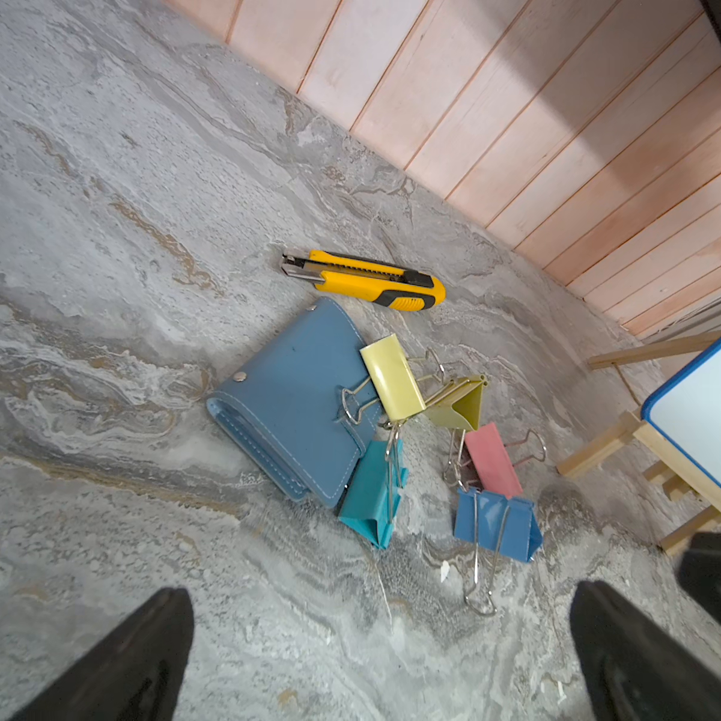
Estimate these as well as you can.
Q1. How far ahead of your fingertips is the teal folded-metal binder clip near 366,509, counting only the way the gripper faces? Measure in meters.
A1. 0.097m

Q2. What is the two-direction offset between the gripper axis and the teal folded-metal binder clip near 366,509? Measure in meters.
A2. 0.008m left, 0.070m down

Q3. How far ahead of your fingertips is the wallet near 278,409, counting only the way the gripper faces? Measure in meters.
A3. 0.108m

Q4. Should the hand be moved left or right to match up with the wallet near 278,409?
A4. left

